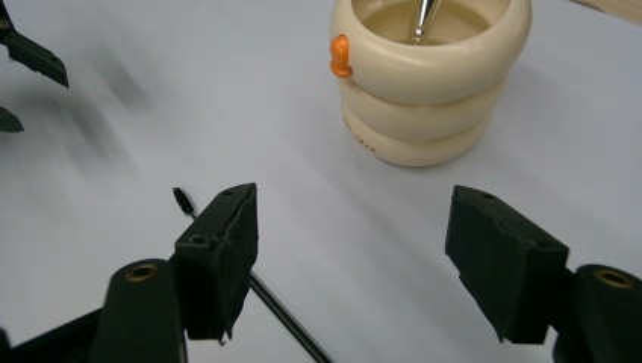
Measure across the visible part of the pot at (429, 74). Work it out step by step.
True span ~ 9.0 cm
Edges: (338, 83), (503, 83)
Span in the image = 503 - 338 = 165 px
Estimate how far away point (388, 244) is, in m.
0.209
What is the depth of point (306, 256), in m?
0.215
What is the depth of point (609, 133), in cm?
21.6
